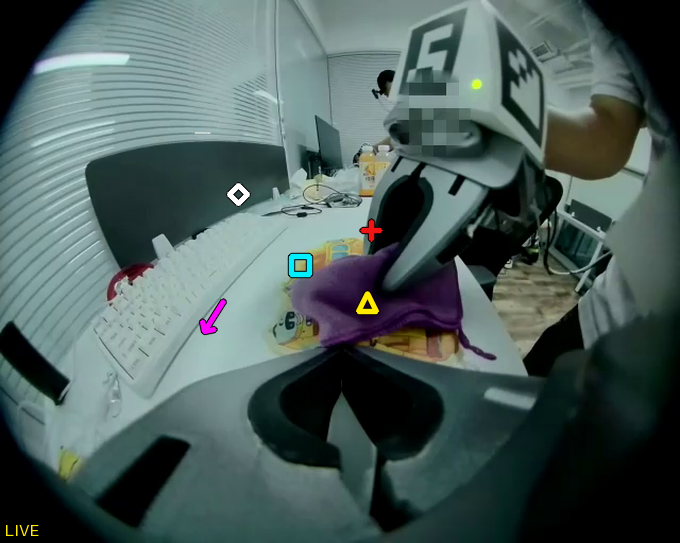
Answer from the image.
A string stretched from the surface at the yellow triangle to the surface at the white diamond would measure 58 cm.
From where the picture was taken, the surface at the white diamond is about 46 cm away.
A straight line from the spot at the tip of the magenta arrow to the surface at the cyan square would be 14 cm long.
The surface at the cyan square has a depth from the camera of 21 cm.
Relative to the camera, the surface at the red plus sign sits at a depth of 14 cm.
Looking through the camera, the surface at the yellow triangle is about 12 cm away.
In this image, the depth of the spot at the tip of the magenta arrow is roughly 12 cm.
